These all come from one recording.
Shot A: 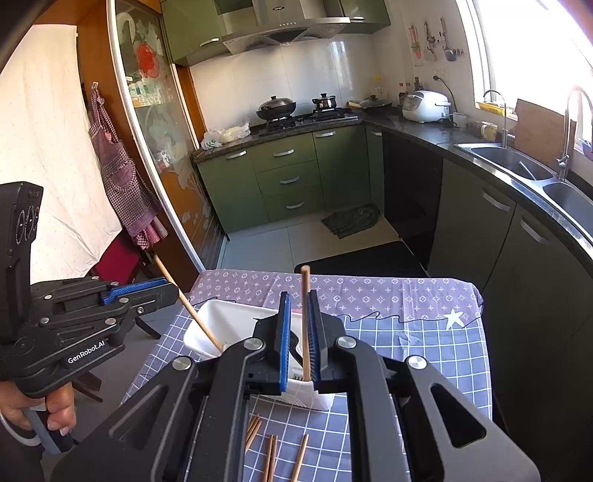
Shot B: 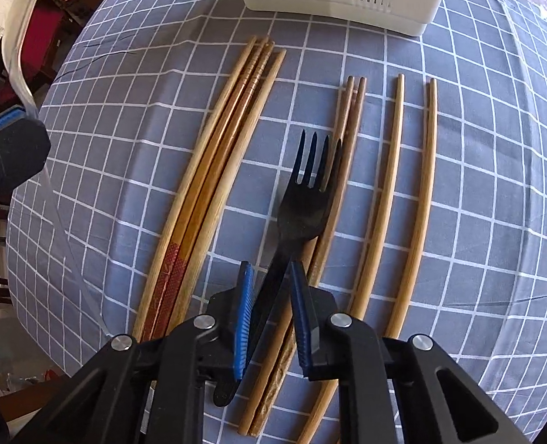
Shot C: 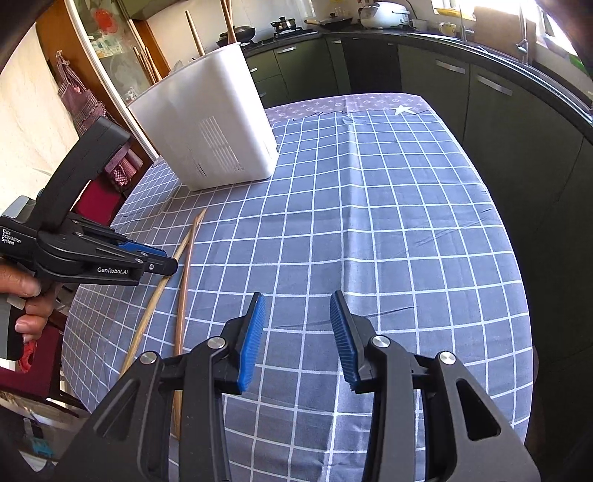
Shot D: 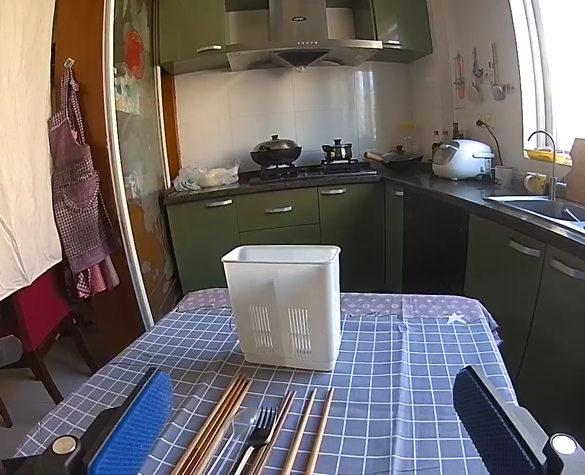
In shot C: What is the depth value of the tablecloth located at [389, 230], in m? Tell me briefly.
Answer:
0.18 m.
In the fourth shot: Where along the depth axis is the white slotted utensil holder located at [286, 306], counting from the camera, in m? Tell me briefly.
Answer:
About 0.42 m.
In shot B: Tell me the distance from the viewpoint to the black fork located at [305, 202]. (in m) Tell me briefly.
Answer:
Roughly 0.13 m from the viewpoint.
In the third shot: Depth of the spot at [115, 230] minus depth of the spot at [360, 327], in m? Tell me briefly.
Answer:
0.23 m farther.
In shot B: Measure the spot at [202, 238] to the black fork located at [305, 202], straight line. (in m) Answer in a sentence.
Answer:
They're about 0.06 m apart.
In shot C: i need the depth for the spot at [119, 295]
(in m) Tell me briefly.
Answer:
Looks like 0.22 m.
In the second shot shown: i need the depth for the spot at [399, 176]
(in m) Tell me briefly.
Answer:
Roughly 0.13 m from the viewpoint.
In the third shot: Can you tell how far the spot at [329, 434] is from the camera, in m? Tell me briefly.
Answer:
Looks like 0.10 m.
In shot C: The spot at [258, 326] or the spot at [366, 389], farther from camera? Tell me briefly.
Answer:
The spot at [258, 326], I'd say.
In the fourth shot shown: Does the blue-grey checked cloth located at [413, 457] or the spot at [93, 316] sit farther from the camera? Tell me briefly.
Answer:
The spot at [93, 316], by depth.
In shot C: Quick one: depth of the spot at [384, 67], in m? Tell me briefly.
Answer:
Roughly 0.80 m from the viewpoint.
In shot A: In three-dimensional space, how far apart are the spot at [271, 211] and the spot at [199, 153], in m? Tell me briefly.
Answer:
~0.75 m
